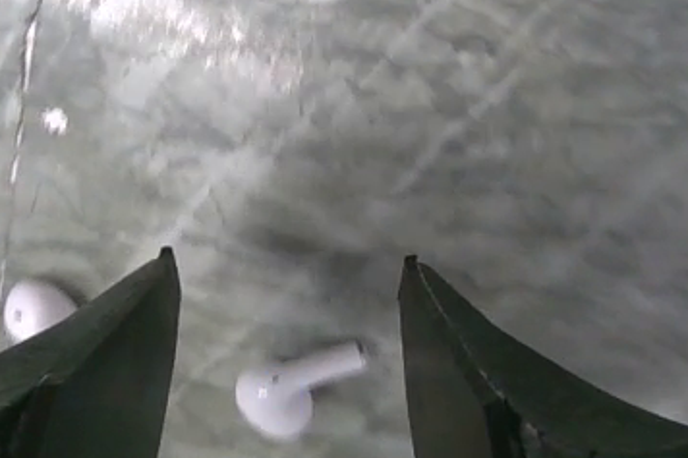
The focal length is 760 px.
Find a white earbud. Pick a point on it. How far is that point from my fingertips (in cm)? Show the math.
Where the fingertips would meet: at (286, 279), depth ~ 14.9 cm
White earbud: at (35, 306), depth ~ 18.0 cm
Forward = object depth - fingertip depth = 18.0 - 14.9 = 3.1 cm
Right of the fingertips ~ -6.1 cm
Down from the fingertips ~ 1.0 cm
Straight-line distance = sqrt(forward**2 + right**2 + down**2) = sqrt(3.1**2 + (-6.1)**2 + 1.0**2) = 6.9 cm
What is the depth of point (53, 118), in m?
0.17
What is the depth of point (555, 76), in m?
0.14
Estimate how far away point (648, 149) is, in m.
0.14
